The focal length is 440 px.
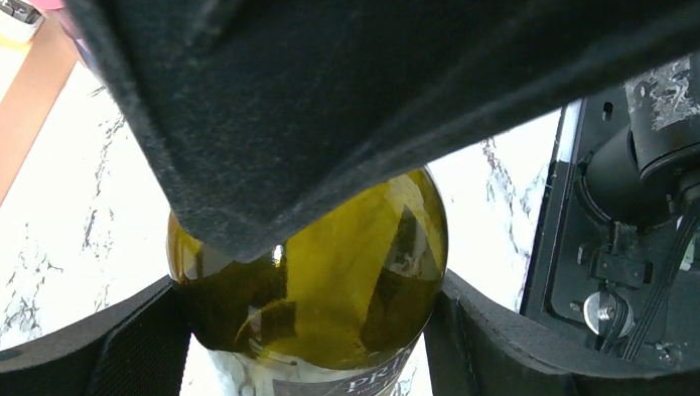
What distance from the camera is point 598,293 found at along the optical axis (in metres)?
0.284

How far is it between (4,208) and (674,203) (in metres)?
0.433

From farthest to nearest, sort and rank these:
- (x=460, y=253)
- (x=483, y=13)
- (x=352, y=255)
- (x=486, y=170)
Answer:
(x=486, y=170), (x=460, y=253), (x=352, y=255), (x=483, y=13)

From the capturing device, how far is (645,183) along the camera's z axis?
0.217m

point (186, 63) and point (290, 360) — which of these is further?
point (290, 360)

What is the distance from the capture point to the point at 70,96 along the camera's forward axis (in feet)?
1.139

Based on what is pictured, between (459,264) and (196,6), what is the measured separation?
0.280 meters

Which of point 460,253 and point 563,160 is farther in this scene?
point 563,160

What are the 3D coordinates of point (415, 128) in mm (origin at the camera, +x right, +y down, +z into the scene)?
(6, -7, 44)

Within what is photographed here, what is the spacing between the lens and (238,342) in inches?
3.70

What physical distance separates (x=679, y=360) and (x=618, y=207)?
10.0 centimetres

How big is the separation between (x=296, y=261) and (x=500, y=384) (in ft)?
0.147

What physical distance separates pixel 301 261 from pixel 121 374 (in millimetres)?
42

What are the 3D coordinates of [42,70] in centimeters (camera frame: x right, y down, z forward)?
(-23.5, -9.8, 32.5)

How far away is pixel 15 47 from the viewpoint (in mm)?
327

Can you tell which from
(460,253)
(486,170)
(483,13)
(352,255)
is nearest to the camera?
(483,13)

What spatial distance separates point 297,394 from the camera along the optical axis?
0.102 meters

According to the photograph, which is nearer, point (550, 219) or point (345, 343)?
point (345, 343)

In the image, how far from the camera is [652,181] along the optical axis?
0.214 metres

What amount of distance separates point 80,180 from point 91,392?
0.301 m

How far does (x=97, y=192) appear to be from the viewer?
318mm

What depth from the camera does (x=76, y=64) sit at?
14.05 inches

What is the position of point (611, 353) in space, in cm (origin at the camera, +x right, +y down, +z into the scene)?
(16.3, 9.7, 27.1)
